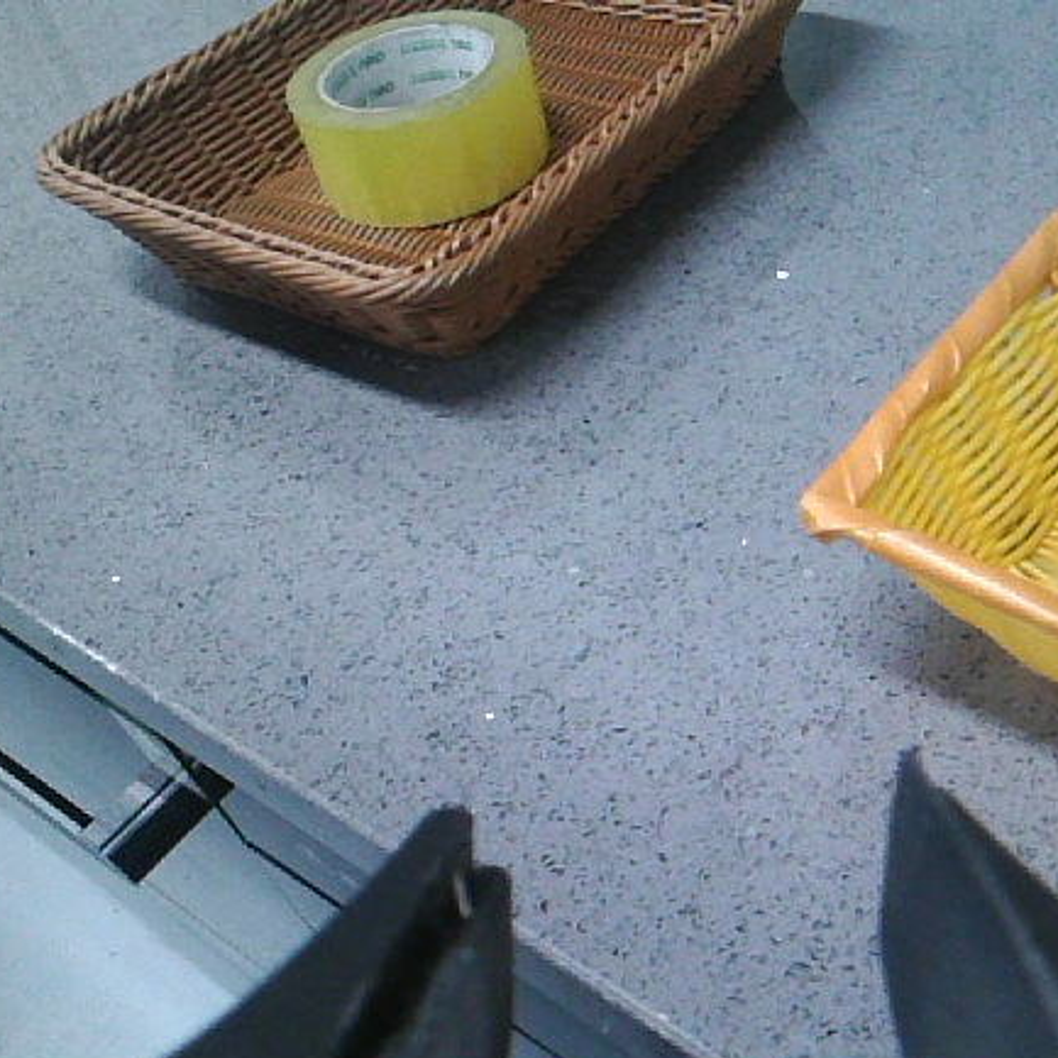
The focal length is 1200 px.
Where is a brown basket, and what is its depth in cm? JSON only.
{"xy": [191, 160], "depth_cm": 57.7}
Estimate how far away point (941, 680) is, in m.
0.362
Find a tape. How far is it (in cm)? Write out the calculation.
Pixel: (419, 120)
Edge pixels: (306, 148), (536, 91)
Span in pixels = sqrt((536 - 306)^2 + (148 - 91)^2) = 237 px
Real span ≈ 10.5 cm
Depth = focal length * real span / span in pixels = 1200 * 10.5 / 237 = 53.2 cm
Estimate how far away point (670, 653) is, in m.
0.383
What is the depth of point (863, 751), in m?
0.349
